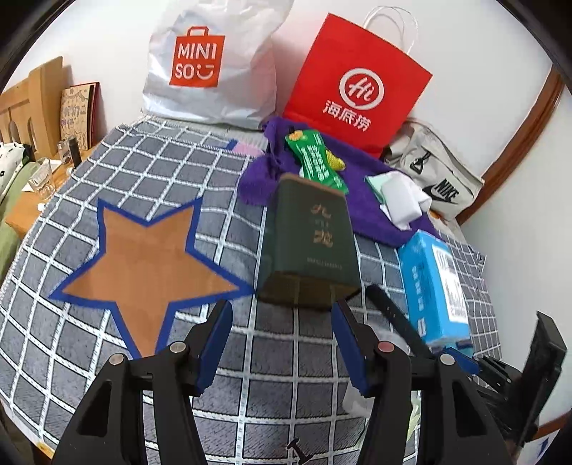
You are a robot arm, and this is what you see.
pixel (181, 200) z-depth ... 226 mm
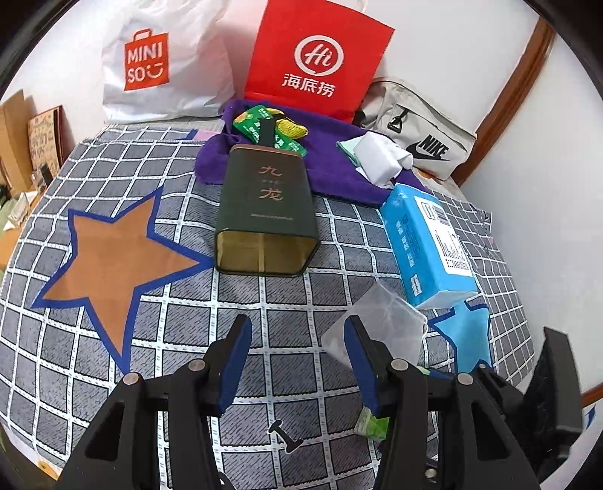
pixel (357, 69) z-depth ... 304 mm
